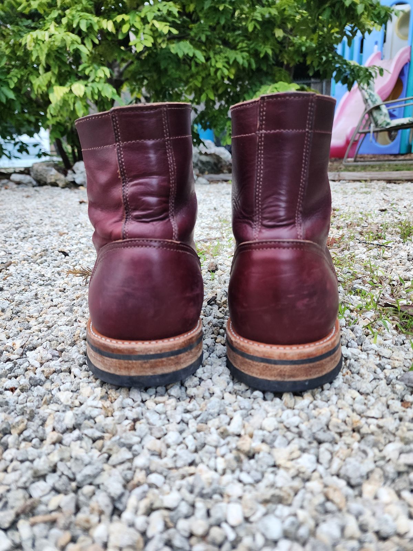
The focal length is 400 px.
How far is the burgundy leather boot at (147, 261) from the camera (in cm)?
24.9
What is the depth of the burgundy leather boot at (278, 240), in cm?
24.6
